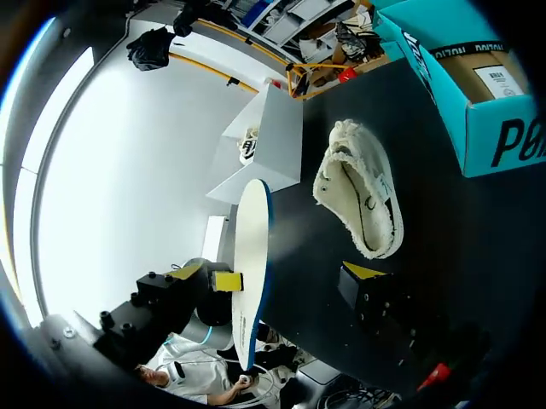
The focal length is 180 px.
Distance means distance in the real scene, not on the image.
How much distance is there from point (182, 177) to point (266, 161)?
1.223 metres

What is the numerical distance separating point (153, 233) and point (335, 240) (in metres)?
1.412

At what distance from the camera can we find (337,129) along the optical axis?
280 mm

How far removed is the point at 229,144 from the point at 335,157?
2.011ft

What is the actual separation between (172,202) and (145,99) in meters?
1.009

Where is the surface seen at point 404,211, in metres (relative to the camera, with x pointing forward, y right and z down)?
(0.224, 0.200, 0.013)

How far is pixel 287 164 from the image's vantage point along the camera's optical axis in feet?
1.418

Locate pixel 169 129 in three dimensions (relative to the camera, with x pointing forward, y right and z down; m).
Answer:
(1.260, -0.906, -0.637)

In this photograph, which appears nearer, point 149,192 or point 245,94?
point 149,192

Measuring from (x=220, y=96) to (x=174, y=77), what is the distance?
21.28 inches

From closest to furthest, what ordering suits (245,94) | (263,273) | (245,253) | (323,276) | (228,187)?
(263,273) < (245,253) < (323,276) < (228,187) < (245,94)

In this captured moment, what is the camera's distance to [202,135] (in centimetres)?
142.3

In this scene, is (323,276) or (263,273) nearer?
(263,273)

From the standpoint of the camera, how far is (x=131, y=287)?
1.005m

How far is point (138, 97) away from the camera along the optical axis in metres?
1.060

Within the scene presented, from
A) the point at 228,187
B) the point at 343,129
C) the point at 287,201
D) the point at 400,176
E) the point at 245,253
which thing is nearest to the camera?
the point at 245,253

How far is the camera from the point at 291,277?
1.257 feet

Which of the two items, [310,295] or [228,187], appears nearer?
[310,295]

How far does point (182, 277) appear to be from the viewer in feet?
0.280

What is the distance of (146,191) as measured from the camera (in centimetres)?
117.2

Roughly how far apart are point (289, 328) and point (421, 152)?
17.35 inches

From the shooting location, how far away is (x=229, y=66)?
5.254 feet

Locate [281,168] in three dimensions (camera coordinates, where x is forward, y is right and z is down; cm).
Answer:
(41.8, 1.7, -8.2)
